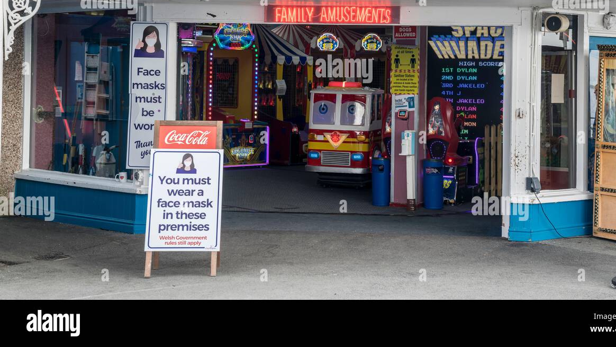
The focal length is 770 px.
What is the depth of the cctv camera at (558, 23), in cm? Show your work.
Opposite edges: (544, 23), (570, 23)
Physical size ≈ 31.8 cm
Size in the image = 570 - 544 = 26 px
Depth = focal length × physical size / size in the image = 770 × 31.8 / 26 = 941.8 cm
